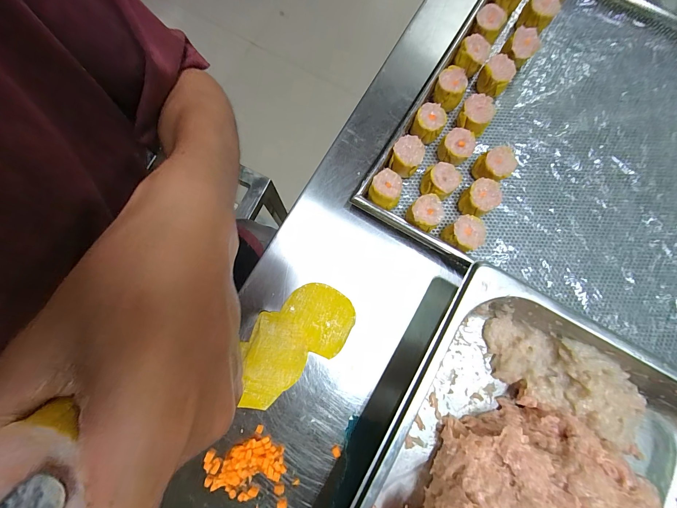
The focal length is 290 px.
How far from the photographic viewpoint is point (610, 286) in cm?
32.7

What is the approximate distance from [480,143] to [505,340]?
23.3 cm

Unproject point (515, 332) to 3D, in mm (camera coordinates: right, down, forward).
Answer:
(188, 84, 311)

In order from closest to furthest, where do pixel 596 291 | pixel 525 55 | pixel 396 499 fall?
pixel 396 499 < pixel 596 291 < pixel 525 55

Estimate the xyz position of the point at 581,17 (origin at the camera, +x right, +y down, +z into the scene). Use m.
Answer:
(0.323, -0.315, 0.389)

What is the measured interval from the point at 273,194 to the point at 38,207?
0.421 metres

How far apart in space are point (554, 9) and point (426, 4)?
159 mm

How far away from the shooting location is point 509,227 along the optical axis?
0.339 meters

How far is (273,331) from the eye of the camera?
0.310 meters

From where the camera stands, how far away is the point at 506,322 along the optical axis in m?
0.309

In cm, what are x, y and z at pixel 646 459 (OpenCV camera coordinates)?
(31.6, 21.1, 30.0)

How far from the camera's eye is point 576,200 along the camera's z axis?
1.135ft

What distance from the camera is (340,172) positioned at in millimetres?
350

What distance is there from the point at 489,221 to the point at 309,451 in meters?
0.315

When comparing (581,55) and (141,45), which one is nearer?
(141,45)

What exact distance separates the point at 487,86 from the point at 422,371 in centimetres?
33.4

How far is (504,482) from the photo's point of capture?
239 millimetres

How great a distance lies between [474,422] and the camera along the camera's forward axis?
291 mm

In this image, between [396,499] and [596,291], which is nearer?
[396,499]

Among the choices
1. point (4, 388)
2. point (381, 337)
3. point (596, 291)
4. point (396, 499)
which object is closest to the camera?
point (4, 388)

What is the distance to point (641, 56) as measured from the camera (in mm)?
375

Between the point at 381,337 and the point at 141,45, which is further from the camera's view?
the point at 381,337

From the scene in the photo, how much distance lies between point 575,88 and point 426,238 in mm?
286
